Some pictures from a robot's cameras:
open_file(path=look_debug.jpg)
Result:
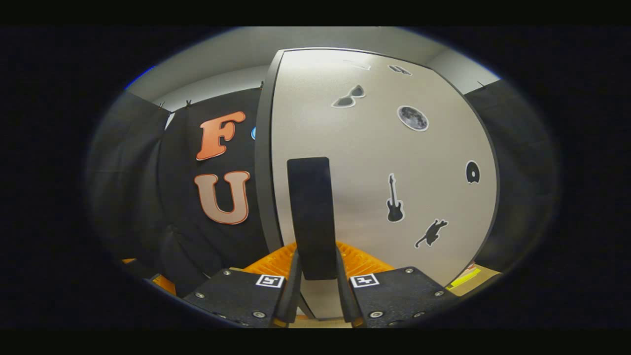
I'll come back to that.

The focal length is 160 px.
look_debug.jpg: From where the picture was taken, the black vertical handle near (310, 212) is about 11.5 cm away.
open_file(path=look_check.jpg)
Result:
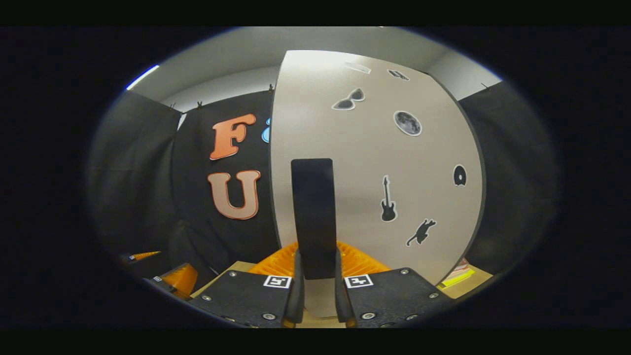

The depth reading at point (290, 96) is 16.2 cm.
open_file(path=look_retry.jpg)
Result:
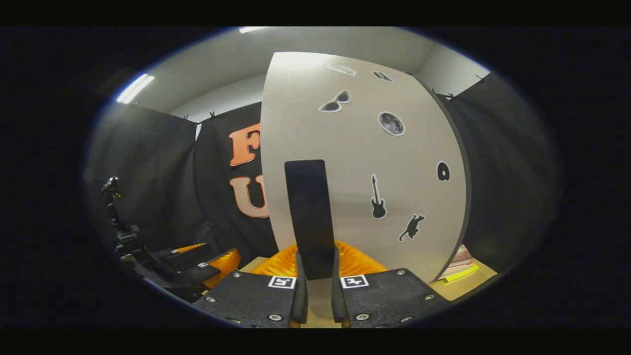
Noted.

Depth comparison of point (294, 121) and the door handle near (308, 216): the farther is point (294, 121).
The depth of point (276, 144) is 15.6 cm.
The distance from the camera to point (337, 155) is 16.2 cm.
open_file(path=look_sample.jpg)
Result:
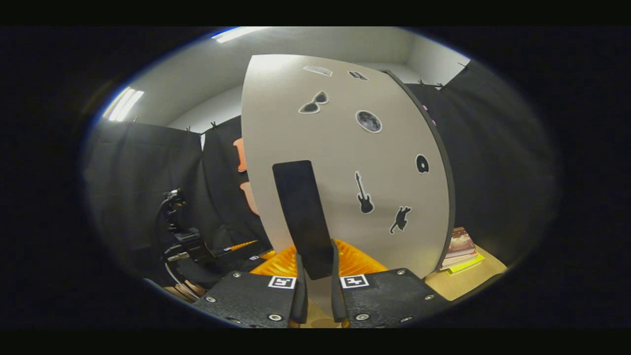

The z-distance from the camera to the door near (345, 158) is 16.5 cm.
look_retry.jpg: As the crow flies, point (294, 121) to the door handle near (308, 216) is 11.6 cm.
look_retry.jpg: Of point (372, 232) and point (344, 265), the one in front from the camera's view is point (344, 265).
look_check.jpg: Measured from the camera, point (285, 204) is 14.7 cm away.
